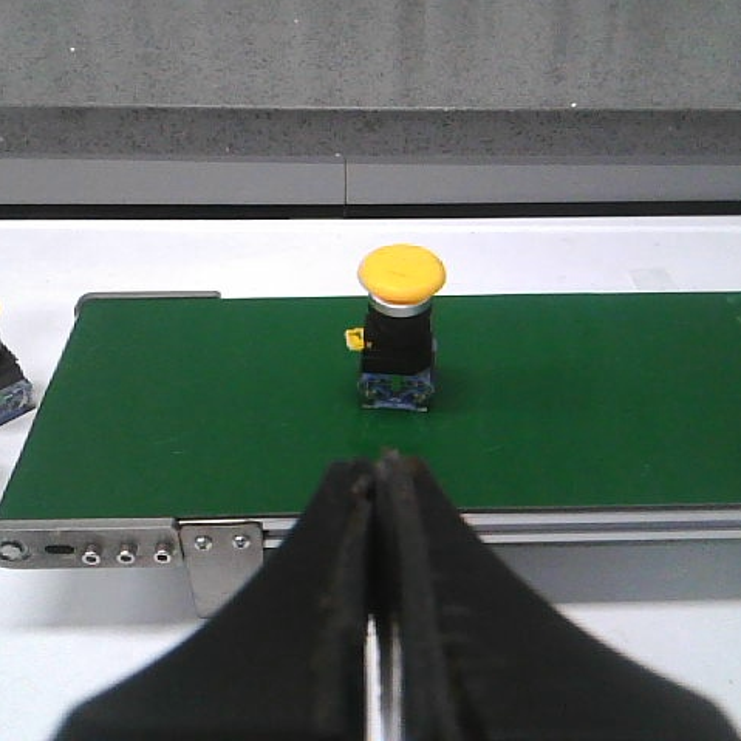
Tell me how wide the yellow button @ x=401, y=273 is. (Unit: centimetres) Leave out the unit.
3.8
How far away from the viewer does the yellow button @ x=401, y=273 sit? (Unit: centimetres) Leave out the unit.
32.8
